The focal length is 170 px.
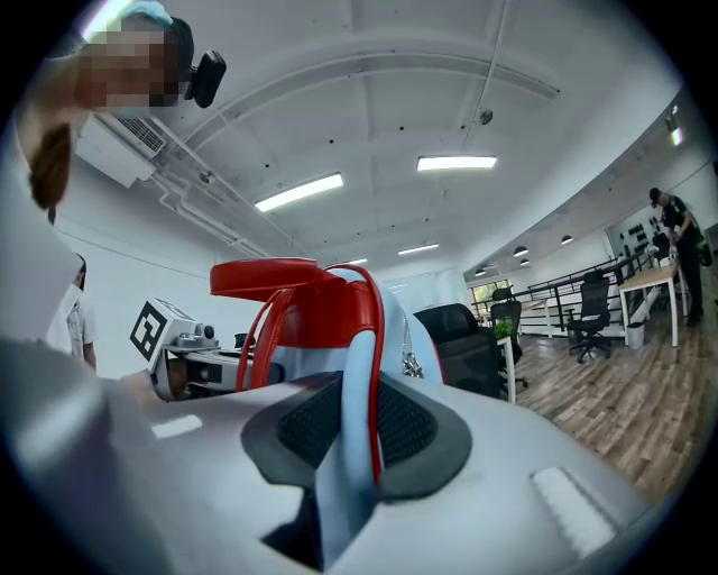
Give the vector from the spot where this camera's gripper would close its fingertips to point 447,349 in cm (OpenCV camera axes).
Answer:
(44.9, 25.7, 65.5)

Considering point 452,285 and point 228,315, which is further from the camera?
point 452,285

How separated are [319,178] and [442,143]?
225.4cm

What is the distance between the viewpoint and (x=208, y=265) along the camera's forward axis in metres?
2.33

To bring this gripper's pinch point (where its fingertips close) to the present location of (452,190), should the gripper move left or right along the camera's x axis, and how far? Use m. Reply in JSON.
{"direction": "right", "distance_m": 2.304}

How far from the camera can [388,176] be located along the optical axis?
297.8cm

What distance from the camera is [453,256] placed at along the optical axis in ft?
18.86

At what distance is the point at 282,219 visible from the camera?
3.65 m

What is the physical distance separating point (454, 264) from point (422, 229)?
1.83 m

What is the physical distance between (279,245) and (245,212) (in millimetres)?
1343

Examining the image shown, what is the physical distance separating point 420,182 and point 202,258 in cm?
444.9

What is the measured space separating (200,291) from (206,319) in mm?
467

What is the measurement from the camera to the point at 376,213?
13.679 ft

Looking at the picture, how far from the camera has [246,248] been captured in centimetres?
278.9

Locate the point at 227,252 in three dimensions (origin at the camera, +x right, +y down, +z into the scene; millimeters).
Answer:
(-2500, -677, 2725)

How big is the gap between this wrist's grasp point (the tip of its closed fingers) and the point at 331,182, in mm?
2276

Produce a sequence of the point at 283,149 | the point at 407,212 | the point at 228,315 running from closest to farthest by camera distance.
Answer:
the point at 283,149 → the point at 228,315 → the point at 407,212

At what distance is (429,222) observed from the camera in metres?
4.93

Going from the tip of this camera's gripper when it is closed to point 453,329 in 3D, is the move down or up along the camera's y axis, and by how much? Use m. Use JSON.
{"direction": "down", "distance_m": 0.158}

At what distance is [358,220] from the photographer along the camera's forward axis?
434.9 cm

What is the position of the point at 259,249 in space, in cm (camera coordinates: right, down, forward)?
(-192.3, -73.7, 299.4)

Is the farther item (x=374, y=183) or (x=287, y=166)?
(x=374, y=183)

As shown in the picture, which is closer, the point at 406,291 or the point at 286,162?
the point at 286,162

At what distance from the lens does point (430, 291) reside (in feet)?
18.32

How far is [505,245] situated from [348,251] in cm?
458.0

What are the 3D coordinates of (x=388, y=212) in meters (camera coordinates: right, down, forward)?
(0.792, -1.955, 4.174)

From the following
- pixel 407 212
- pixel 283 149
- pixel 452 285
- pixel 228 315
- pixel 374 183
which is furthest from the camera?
pixel 452 285
